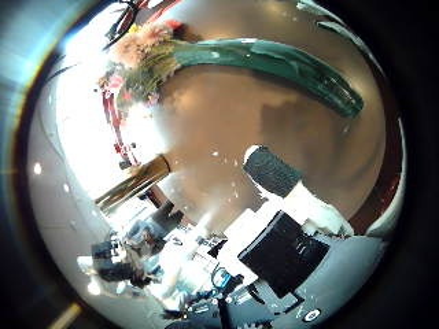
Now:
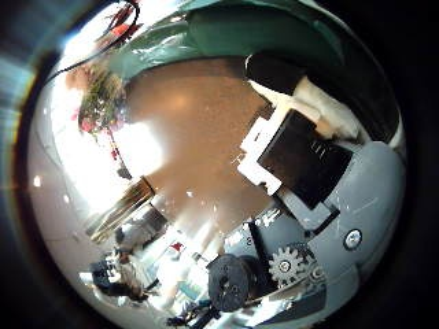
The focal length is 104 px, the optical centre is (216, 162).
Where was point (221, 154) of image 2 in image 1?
[248, 114]
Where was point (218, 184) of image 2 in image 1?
[243, 136]
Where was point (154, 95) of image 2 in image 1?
[203, 79]
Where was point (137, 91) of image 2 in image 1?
[184, 75]
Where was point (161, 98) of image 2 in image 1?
[209, 82]
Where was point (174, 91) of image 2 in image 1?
[222, 79]
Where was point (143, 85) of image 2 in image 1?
[192, 72]
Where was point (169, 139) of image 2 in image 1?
[210, 109]
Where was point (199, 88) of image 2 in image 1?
[240, 79]
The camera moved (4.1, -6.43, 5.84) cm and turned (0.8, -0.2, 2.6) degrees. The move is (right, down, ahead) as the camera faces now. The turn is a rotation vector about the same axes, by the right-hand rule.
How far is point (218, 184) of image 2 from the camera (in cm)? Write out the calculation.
In image 1: (243, 136)
Lens distortion: small
Corrected for the turn = (243, 136) rotated by (-0.8, 0.2, -2.6) degrees = (242, 136)
Shift in y = 136 - 184 = -48 px
Pixels from centre = 136 - 162 = -26 px
Depth = (focal length * move down - pixels from centre * move ahead) / shift = (104 * (-6.43) - (-26) * 5.84) / (-48) = (-668.72 - (-151.84)) / (-48) = -516.88 / (-48) = 10.8 cm
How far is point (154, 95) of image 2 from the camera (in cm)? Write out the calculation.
In image 1: (203, 79)
Lens distortion: too large to triangulate
Depth by eye: about 9.2 cm
